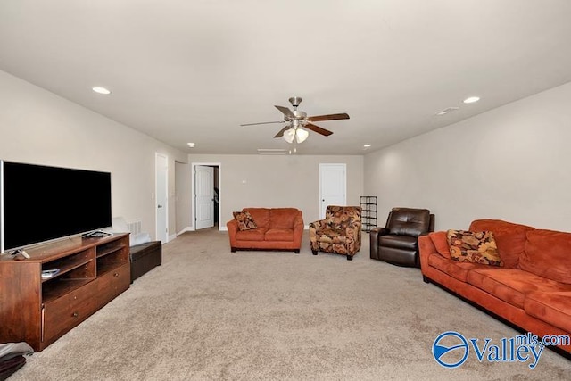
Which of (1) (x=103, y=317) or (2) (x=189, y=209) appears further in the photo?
(2) (x=189, y=209)

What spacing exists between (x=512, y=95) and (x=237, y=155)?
6.41m

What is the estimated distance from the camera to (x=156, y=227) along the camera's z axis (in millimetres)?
5469

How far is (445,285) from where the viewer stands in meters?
2.99

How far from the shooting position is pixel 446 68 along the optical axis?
2.34 m

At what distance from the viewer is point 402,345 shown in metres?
2.03

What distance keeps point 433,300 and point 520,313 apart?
0.82m

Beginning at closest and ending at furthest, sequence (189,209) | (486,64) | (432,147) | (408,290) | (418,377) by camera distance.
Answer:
(418,377), (486,64), (408,290), (432,147), (189,209)

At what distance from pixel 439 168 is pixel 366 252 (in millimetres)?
2122

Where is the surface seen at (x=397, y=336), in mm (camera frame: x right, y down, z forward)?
(964, 1260, 2150)

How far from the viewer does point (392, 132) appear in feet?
16.4

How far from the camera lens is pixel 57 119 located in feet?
9.69

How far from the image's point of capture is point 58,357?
1905mm

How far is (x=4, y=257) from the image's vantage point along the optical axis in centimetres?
207

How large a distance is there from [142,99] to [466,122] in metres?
4.80

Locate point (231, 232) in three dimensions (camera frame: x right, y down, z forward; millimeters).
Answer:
(-1102, 856, 5098)

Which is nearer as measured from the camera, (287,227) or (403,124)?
(403,124)

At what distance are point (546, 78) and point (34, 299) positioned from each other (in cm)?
511

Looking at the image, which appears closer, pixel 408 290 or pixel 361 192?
pixel 408 290

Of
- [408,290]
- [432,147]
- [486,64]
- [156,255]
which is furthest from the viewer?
[432,147]

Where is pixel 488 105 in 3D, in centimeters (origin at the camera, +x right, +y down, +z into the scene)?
(277, -116, 341)

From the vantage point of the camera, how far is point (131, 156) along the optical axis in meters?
4.47

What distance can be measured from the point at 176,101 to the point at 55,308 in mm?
2439
